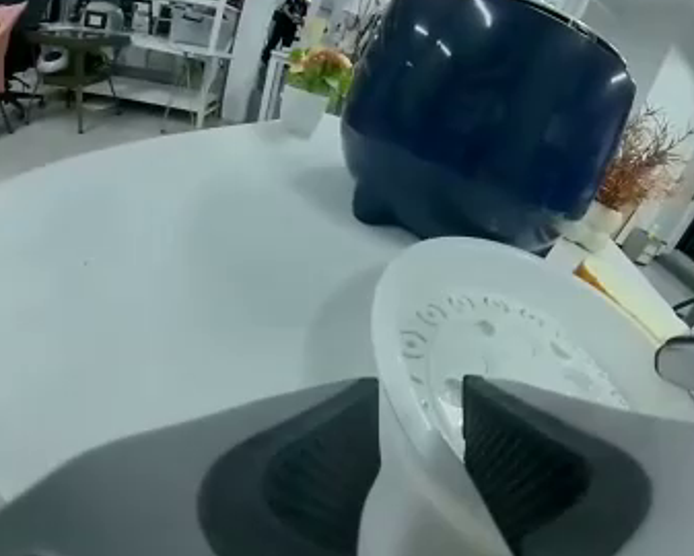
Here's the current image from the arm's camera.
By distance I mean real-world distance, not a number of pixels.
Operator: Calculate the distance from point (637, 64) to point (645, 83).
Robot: I'd say 27 centimetres.
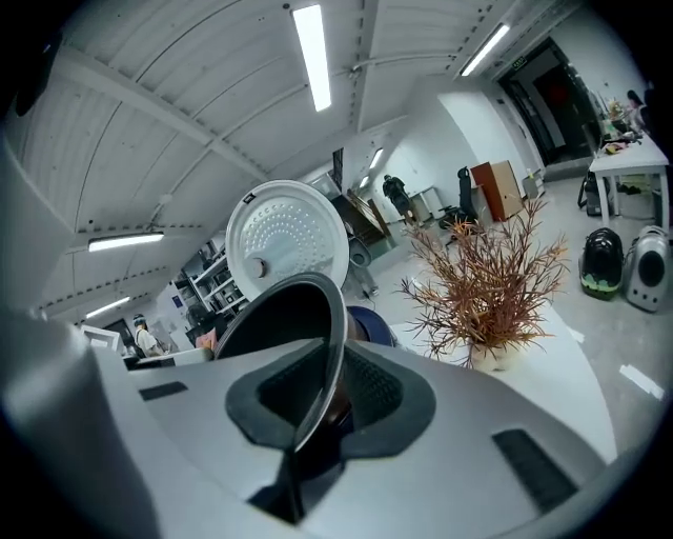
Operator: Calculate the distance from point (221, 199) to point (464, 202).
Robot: I'd say 431 centimetres.
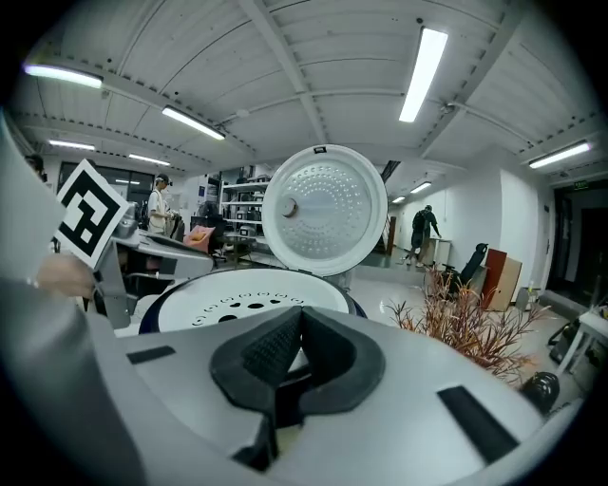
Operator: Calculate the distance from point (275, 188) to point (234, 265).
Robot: I'd say 310 centimetres.
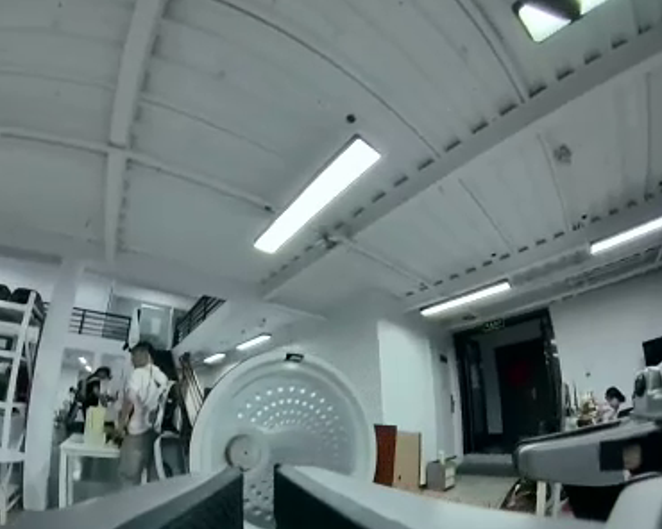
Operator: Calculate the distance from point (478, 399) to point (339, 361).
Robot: I'd say 317 centimetres.
